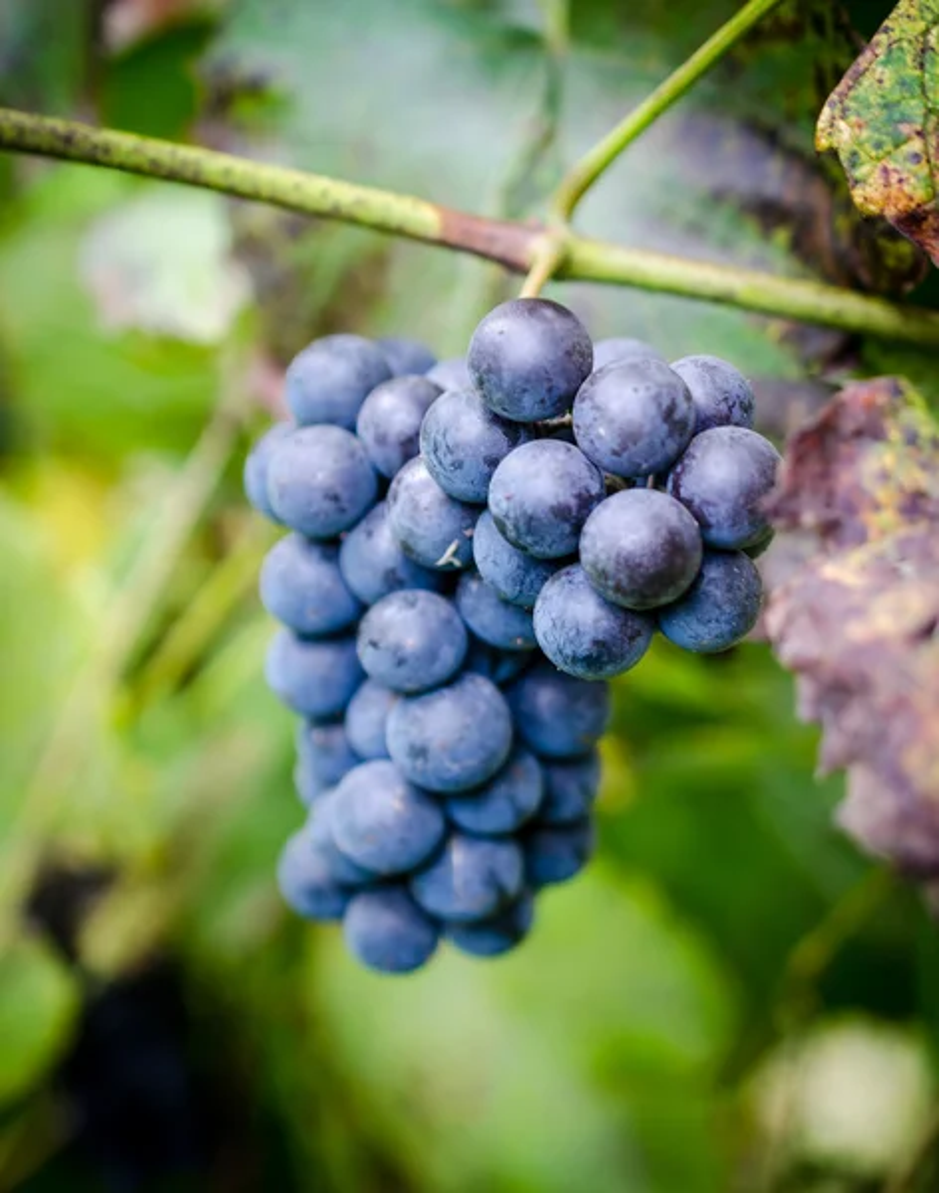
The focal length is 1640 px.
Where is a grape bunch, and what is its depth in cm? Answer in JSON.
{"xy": [484, 603], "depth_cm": 22.1}
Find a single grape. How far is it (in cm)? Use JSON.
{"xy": [727, 486], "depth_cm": 19.9}
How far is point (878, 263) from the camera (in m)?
0.247
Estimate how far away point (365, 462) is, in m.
0.228
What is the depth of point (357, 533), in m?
0.229
